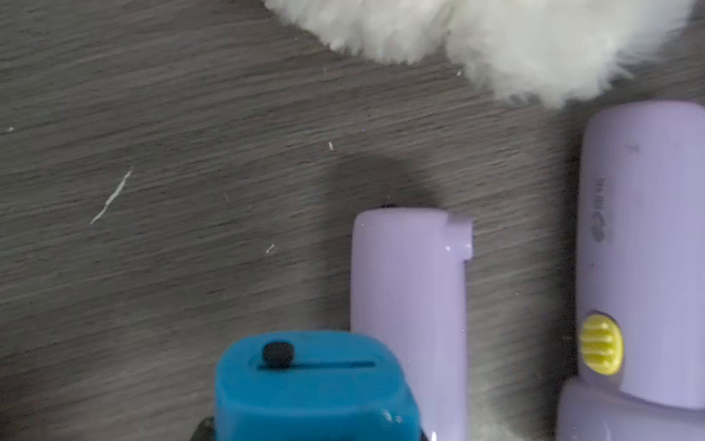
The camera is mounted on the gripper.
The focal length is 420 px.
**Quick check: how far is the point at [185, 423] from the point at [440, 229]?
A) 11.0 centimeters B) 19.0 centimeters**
A) 11.0 centimeters

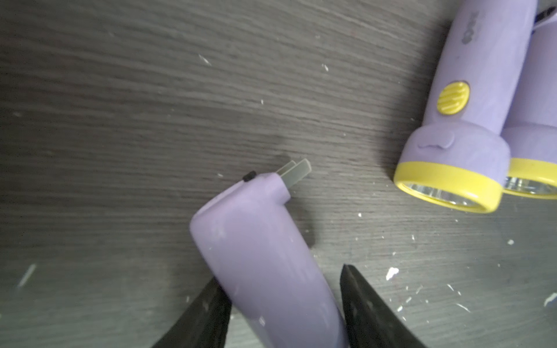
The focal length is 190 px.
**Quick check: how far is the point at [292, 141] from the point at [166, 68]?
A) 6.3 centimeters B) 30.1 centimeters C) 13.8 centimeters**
A) 6.3 centimeters

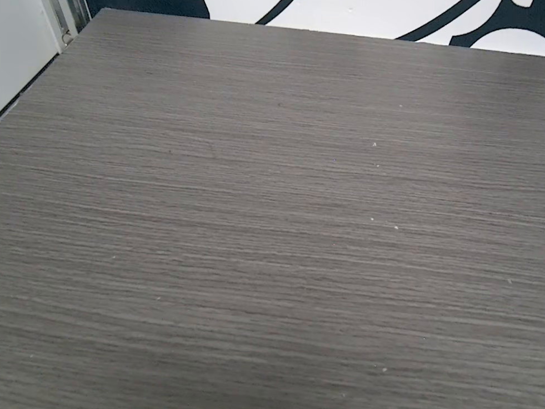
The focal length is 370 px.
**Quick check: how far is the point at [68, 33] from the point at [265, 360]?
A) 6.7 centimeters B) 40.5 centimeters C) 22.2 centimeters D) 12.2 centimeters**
B) 40.5 centimeters

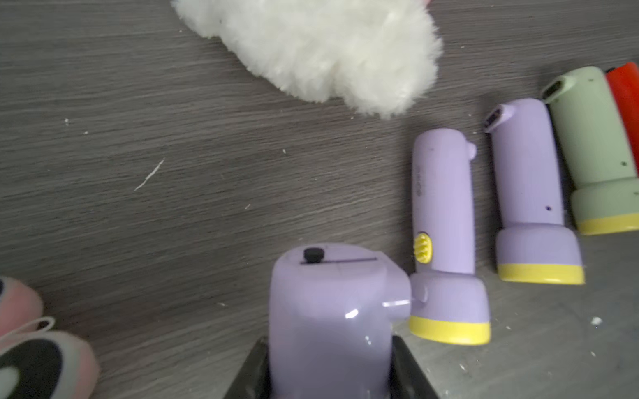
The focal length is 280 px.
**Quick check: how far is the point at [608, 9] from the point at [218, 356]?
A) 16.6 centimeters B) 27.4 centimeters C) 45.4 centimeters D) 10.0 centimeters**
C) 45.4 centimeters

